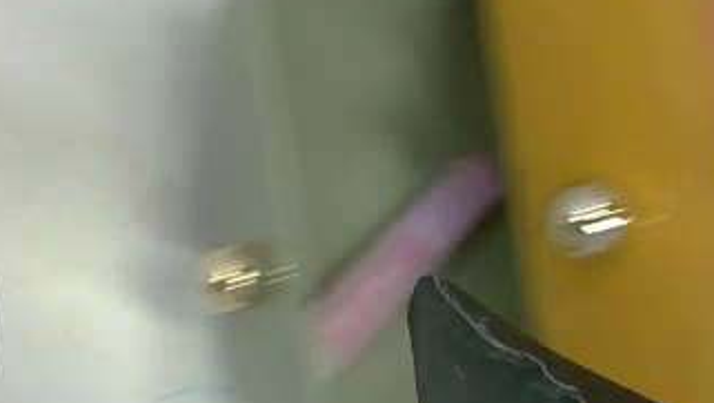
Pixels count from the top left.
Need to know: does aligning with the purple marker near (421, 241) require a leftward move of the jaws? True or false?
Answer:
false
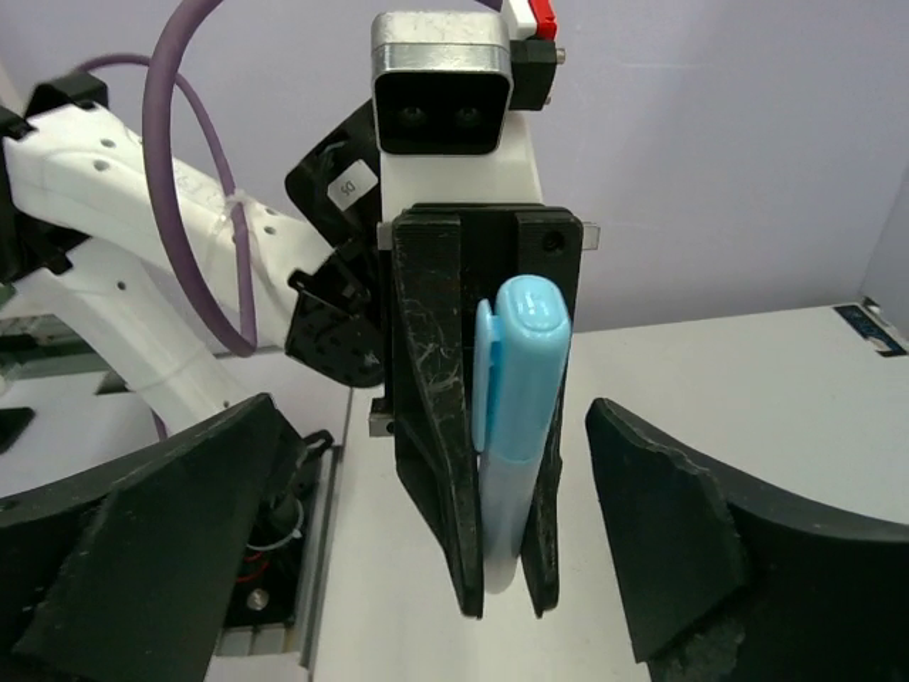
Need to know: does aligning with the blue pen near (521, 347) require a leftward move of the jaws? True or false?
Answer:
false
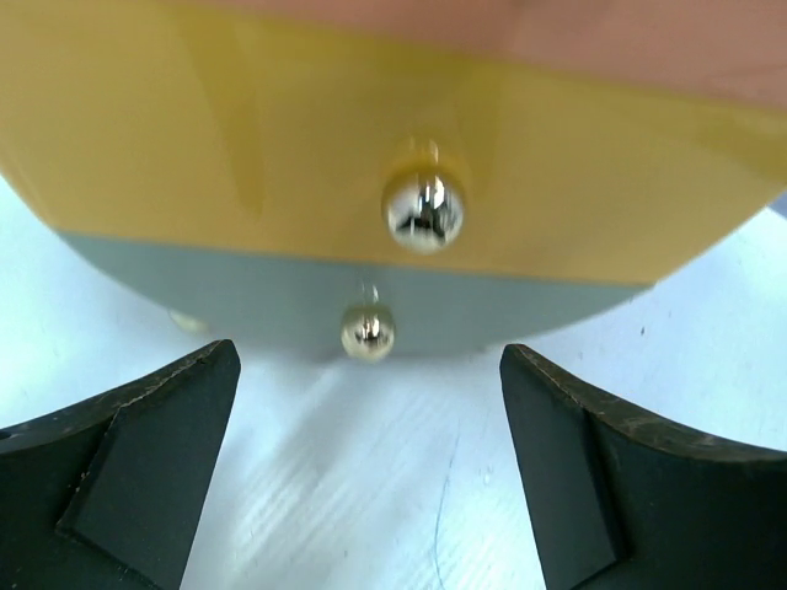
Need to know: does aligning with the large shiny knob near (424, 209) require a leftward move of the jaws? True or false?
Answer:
false
